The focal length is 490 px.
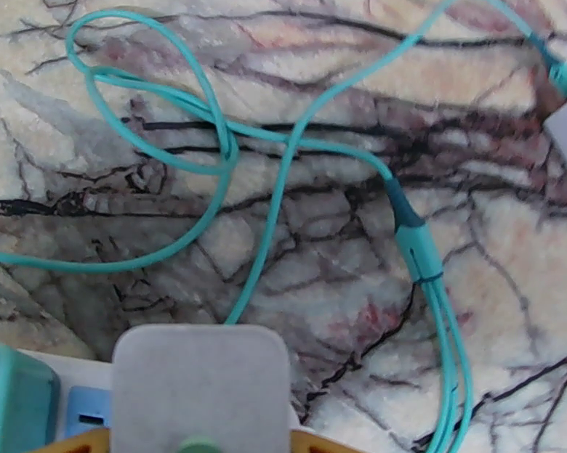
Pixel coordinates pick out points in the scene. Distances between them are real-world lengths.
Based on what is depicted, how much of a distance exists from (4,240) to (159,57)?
0.333 ft

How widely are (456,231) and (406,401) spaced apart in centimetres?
7.5

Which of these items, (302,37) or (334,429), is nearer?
(334,429)

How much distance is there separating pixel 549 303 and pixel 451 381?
6.6cm

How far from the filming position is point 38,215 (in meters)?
0.173

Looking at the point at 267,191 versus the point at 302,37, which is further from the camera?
the point at 302,37

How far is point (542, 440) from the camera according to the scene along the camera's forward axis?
7.50 inches

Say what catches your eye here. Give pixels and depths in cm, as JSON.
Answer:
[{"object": "grey plug", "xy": [200, 379], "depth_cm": 8.1}]

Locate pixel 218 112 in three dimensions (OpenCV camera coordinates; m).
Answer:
(-0.025, -0.044, 0.185)

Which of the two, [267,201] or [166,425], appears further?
[267,201]

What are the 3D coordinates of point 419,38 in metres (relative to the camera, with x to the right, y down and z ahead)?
(0.071, -0.091, 0.225)

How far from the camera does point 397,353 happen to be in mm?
187

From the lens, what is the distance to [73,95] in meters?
0.186

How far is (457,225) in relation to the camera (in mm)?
205

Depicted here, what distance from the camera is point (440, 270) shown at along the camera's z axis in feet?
0.580

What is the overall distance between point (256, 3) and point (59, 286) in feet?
0.504

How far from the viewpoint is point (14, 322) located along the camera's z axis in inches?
6.38

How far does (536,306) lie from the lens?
0.669 ft
